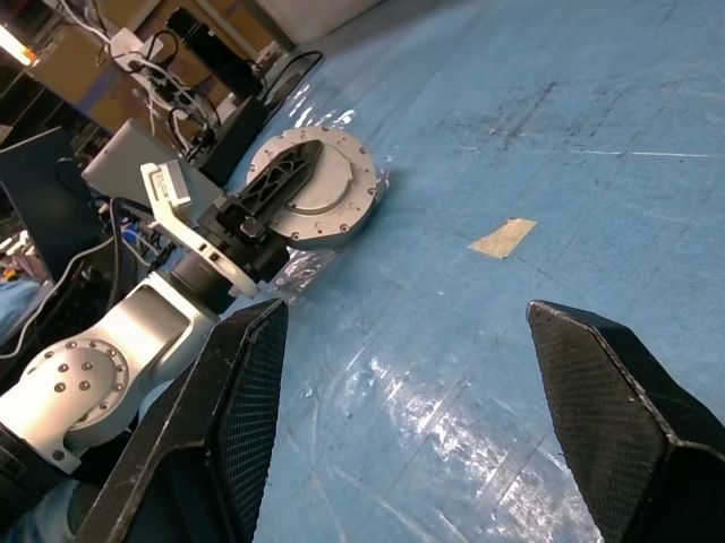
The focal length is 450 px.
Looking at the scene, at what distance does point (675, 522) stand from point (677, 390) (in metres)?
0.02

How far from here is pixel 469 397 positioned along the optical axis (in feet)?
0.61

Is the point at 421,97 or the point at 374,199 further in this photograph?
the point at 421,97

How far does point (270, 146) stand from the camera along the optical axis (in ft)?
1.11

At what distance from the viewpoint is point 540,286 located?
191 millimetres

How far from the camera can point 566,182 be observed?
0.22m

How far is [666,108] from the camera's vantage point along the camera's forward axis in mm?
200

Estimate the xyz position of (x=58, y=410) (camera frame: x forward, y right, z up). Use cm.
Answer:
(23.5, -15.6, -7.2)

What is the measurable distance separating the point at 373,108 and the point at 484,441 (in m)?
0.39

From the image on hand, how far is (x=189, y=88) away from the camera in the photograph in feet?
3.63

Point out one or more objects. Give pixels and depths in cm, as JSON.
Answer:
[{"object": "motor housing", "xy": [315, 187], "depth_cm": 31.4}]

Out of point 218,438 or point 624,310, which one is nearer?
point 218,438

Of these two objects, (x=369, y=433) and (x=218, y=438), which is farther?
(x=369, y=433)

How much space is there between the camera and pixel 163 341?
0.27m

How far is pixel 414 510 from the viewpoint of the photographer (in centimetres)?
17.3

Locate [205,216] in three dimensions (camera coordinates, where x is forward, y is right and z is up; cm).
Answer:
(30.7, -10.2, 4.0)

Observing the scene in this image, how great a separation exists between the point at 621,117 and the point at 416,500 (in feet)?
0.66

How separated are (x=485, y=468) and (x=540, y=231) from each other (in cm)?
11.0
